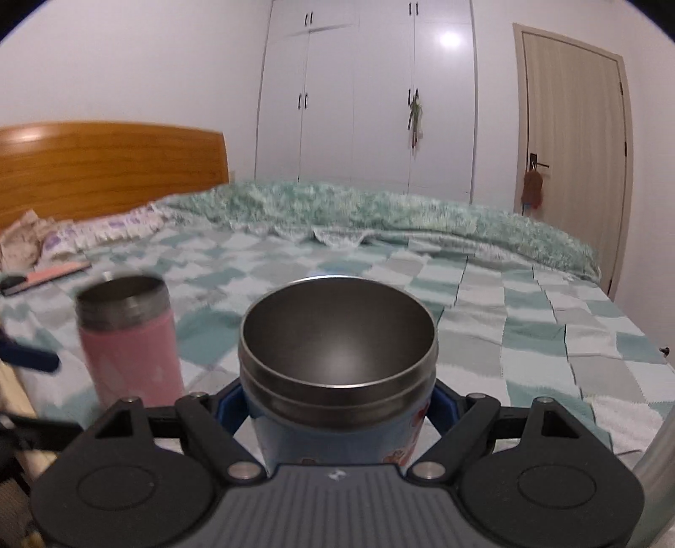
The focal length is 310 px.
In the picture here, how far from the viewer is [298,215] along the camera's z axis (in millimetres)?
1130

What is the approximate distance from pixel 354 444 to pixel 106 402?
0.650 feet

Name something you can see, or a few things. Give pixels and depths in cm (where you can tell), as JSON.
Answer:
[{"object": "blue steel-rimmed cup", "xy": [338, 379]}, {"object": "wooden headboard", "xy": [105, 168], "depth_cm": 111.0}]

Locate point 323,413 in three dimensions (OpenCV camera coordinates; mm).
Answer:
(-5, 34, 95)

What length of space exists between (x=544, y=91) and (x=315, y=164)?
1.794 m

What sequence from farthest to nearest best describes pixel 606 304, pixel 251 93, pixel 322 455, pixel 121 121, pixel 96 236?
pixel 251 93 → pixel 121 121 → pixel 96 236 → pixel 606 304 → pixel 322 455

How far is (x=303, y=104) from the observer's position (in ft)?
6.799

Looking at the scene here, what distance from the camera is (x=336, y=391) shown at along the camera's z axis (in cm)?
9.3

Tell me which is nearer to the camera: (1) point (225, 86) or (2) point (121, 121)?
(2) point (121, 121)

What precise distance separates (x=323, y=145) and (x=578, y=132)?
6.124 feet

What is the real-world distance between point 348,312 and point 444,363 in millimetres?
232

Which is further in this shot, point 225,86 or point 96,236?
point 225,86

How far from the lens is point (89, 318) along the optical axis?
160 mm

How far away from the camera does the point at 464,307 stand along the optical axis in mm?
507

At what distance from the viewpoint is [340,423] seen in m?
0.095

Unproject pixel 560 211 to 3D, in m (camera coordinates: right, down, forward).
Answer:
(1.469, -0.618, 1.652)

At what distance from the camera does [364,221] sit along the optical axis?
0.997m

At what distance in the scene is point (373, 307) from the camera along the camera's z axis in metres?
0.141
